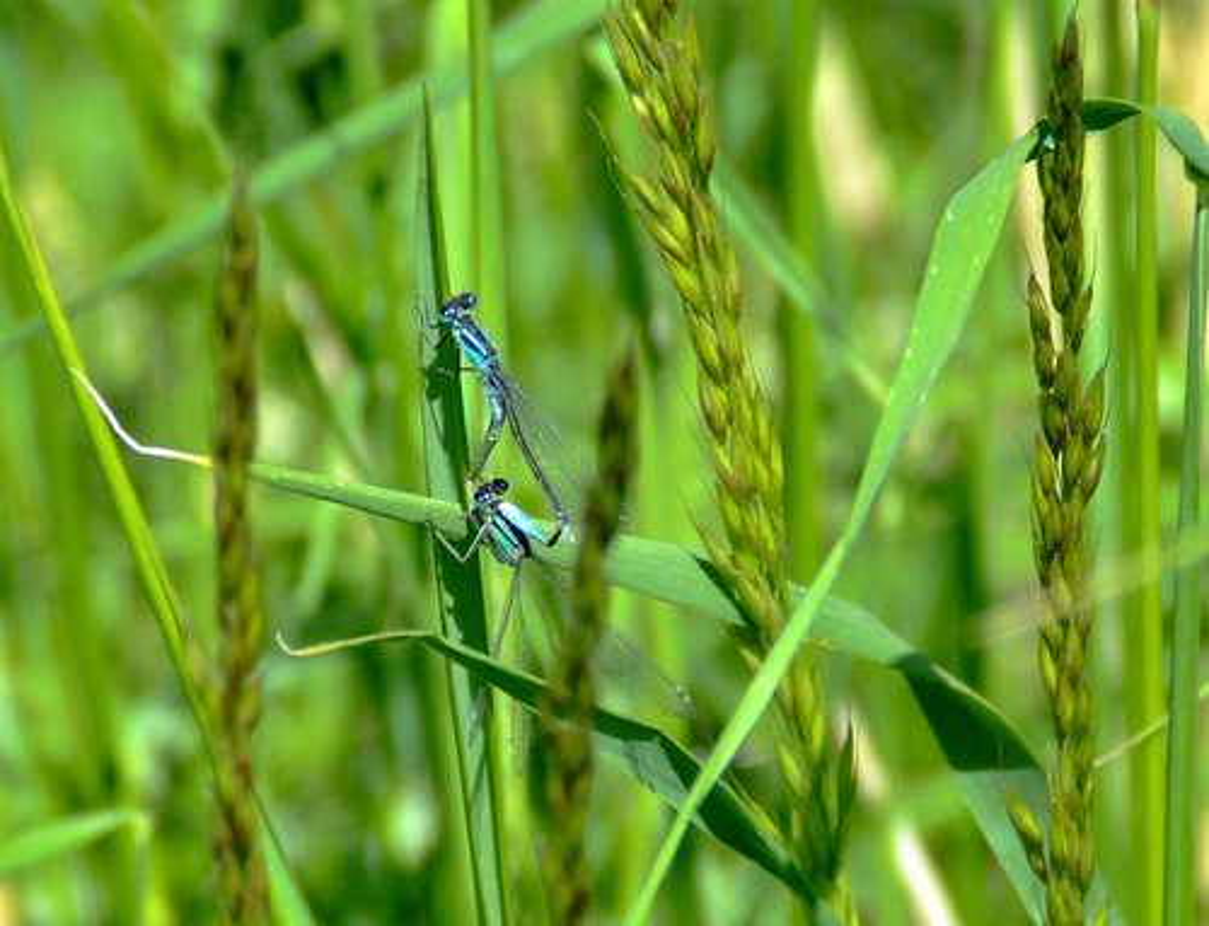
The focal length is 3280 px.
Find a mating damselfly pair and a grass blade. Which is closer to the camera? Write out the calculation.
Mating damselfly pair: pixel (547, 477), depth ≈ 42.5 cm
Grass blade: pixel (620, 753), depth ≈ 32.2 cm
Depths: 32.2 < 42.5
Closer: grass blade
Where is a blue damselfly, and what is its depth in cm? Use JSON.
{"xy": [508, 412], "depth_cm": 41.1}
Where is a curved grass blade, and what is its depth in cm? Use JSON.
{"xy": [707, 591], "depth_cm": 31.8}
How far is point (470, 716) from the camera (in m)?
0.324
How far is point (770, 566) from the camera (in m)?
0.300
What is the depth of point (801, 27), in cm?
40.5
